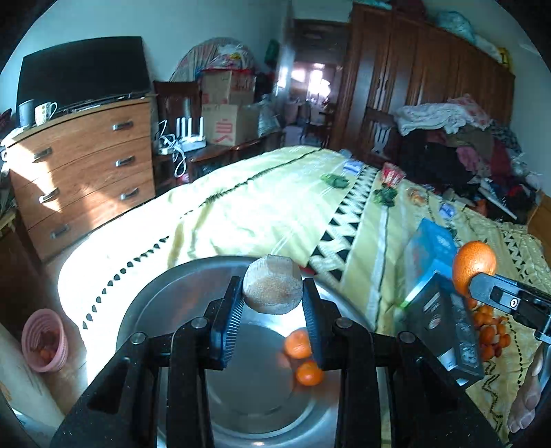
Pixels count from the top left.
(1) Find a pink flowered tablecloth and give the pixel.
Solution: pink flowered tablecloth not visible
(2) Compute the depth of the spot at pixel 159,260 in camera coordinates.
Solution: ~0.345 m
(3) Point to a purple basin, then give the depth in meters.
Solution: no purple basin visible
(4) Give the pixel coordinates of the metal basin.
Solution: 162,303
(5) Which is the closer of the two, the spot at pixel 251,166 or the spot at pixel 435,254?
Solution: the spot at pixel 435,254
